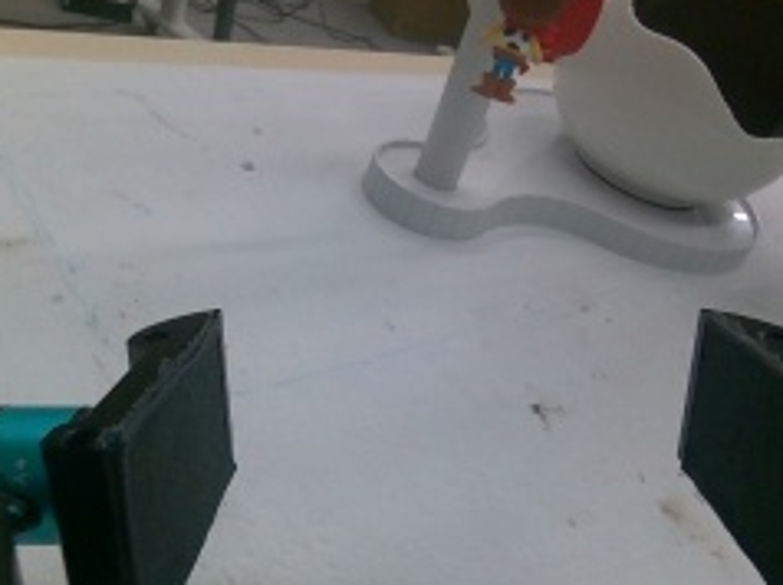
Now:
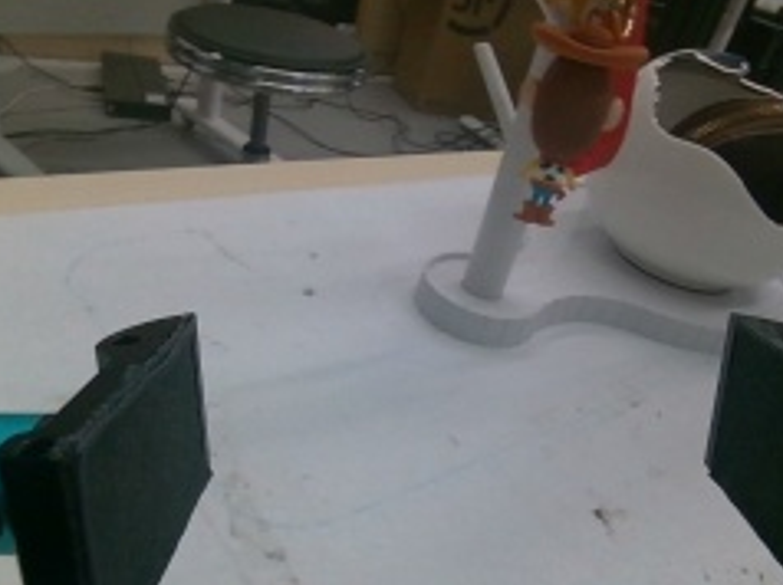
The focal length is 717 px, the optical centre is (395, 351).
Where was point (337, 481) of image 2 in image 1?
[258, 354]
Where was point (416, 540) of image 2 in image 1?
[338, 418]
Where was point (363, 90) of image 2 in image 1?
[338, 4]
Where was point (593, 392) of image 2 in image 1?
[543, 293]
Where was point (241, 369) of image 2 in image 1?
[164, 234]
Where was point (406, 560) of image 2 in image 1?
[326, 437]
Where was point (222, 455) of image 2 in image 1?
[132, 317]
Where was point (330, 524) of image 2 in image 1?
[246, 395]
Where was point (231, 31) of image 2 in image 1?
out of view
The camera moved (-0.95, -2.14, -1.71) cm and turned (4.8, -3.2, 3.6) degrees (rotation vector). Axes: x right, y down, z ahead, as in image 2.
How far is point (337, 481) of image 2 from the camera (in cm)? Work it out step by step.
In image 1: (258, 354)
Lens distortion: small
With the camera's turn undone = (258, 354) rotated by (-4.8, 3.2, -3.6) degrees = (301, 421)
Shift in y = 421 - 481 = -60 px
Pixels from centre = 421 - 351 = 70 px
Depth = (focal length * move down - pixels from centre * move ahead) / shift = (717 * (-2.14) - 70 * (-1.71)) / (-60) = (-1534.38 - (-119.7)) / (-60) = -1414.68 / (-60) = 23.6 cm
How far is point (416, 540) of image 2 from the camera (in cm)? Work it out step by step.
In image 1: (338, 418)
Lens distortion: small
With the camera's turn undone = (338, 418) rotated by (-4.8, 3.2, -3.6) degrees = (384, 481)
Shift in y = 481 - 540 = -59 px
Pixels from centre = 481 - 351 = 130 px
Depth = (focal length * move down - pixels from centre * move ahead) / shift = (717 * (-2.14) - 130 * (-1.71)) / (-59) = (-1534.38 - (-222.3)) / (-59) = -1312.08 / (-59) = 22.2 cm
